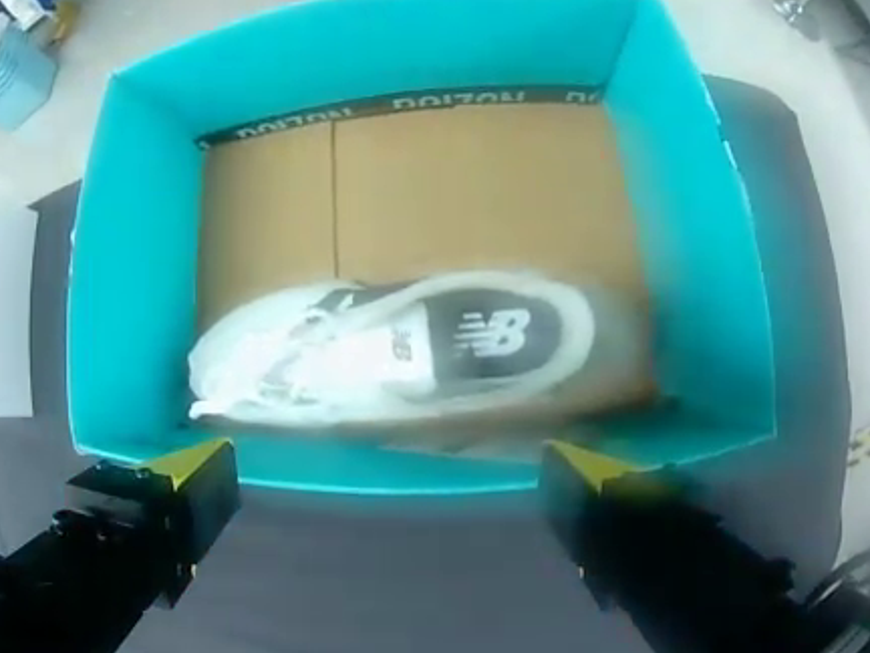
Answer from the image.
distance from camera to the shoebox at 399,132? 35.6 centimeters.
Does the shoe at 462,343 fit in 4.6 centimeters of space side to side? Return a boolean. False
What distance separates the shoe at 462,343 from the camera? 23.3 centimeters.
